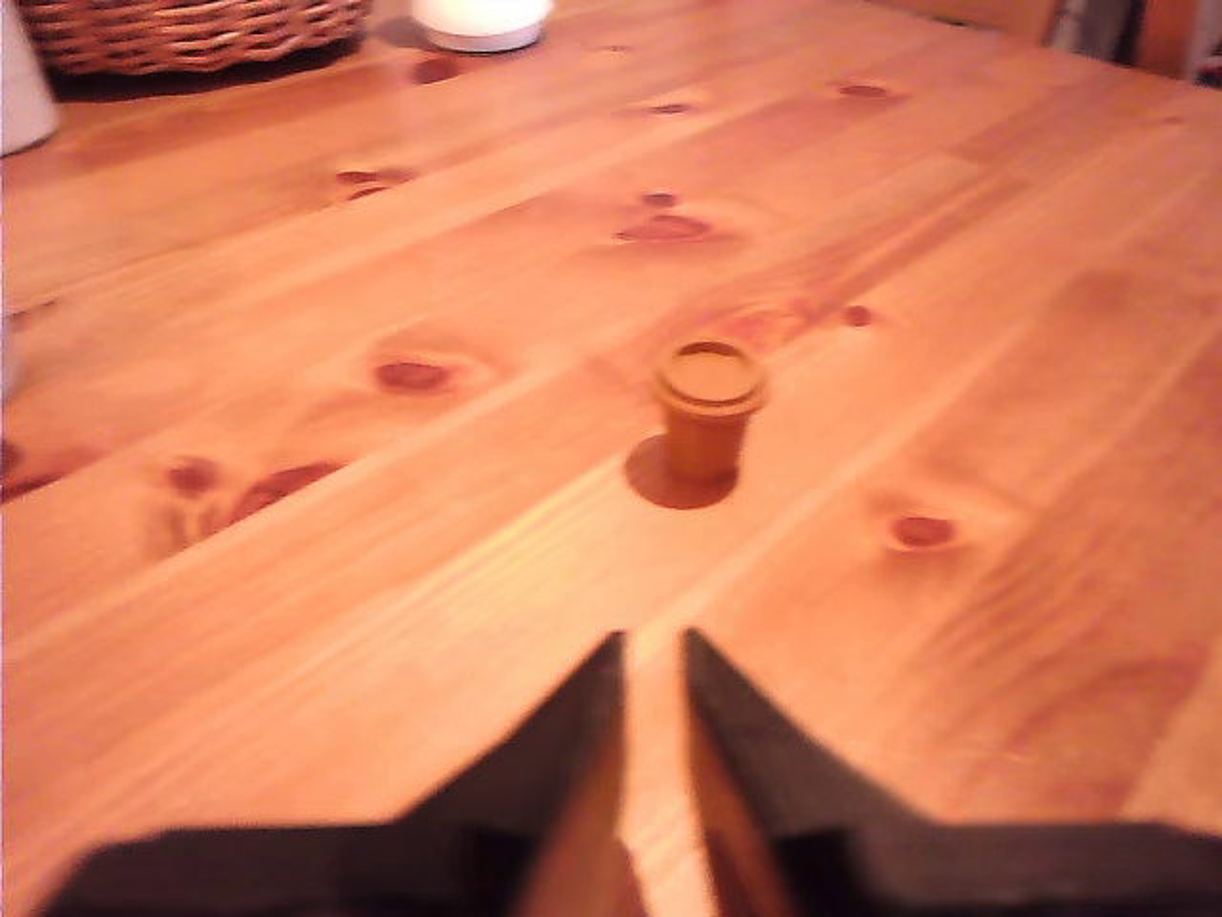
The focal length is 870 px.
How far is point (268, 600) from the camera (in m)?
0.194
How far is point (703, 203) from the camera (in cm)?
35.1
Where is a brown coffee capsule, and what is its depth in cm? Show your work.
Location: (711, 383)
Opposite edges: (701, 338), (727, 473)
Apparent size = sqrt((727 - 701)**2 + (473 - 338)**2) = 137 px
Physical size ~ 3.5 cm
Depth = focal length * physical size / apparent size = 870 * 3.5 / 137 = 22.2 cm
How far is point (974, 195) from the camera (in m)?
0.360
